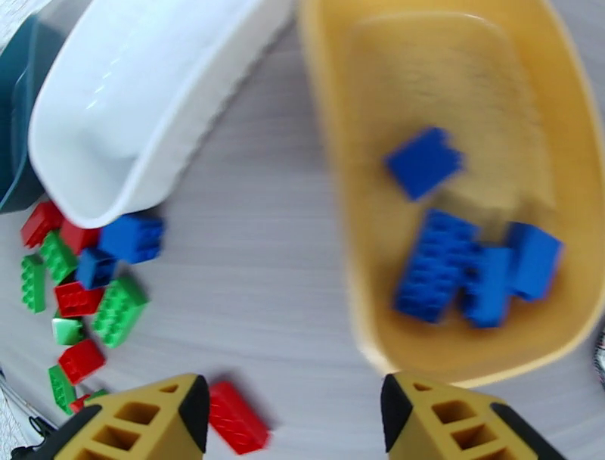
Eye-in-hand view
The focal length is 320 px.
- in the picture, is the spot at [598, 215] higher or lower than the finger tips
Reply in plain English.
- The spot at [598, 215] is higher in the picture.
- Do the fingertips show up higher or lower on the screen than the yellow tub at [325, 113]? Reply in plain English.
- In the frame, the fingertips appear lower than the yellow tub at [325, 113].
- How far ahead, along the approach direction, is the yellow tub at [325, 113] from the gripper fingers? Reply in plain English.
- The forward offset of the yellow tub at [325, 113] from the gripper's fingertips along the approach axis is 83mm.
